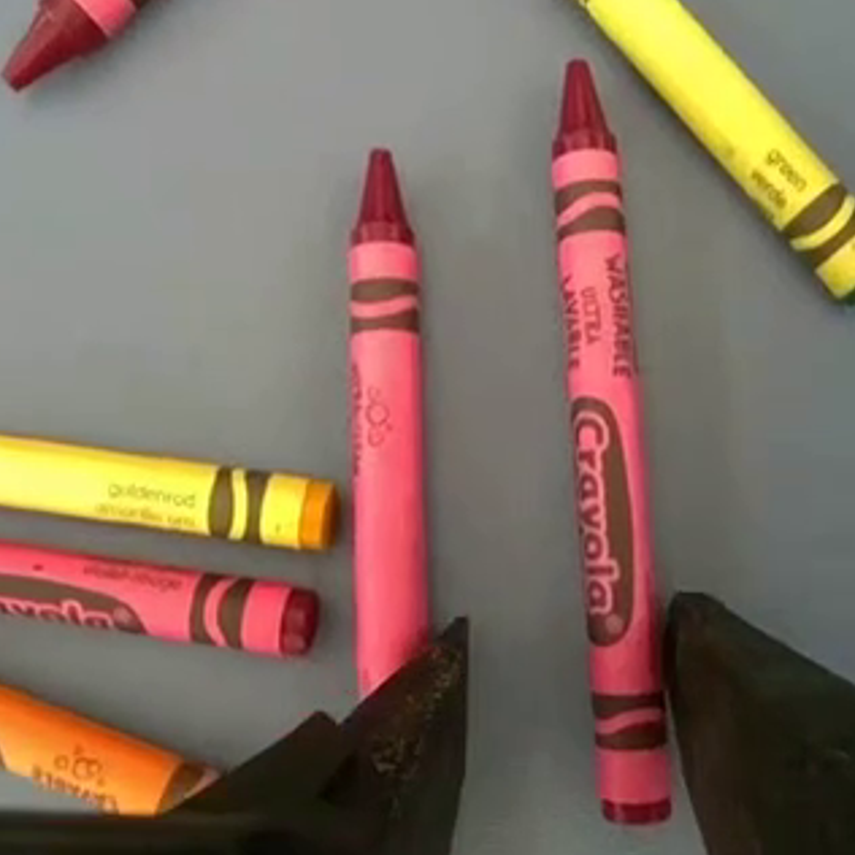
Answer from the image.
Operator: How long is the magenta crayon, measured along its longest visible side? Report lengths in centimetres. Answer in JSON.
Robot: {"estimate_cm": 9.0}
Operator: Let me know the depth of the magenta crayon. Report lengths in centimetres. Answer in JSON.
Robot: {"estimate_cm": 10.2}
